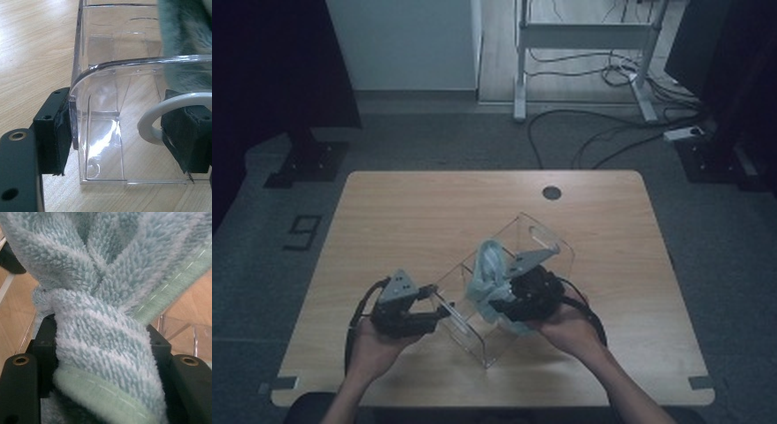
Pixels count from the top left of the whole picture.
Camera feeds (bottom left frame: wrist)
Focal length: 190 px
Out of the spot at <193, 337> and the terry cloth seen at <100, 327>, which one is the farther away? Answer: The spot at <193, 337>.
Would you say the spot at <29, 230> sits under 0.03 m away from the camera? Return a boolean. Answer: False
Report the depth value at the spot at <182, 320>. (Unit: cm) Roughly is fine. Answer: 26 cm.
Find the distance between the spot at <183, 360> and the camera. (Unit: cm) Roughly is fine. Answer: 8 cm.
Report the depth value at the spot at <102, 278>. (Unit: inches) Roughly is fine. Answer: 3 in.
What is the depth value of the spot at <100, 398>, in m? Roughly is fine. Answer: 0.06 m.
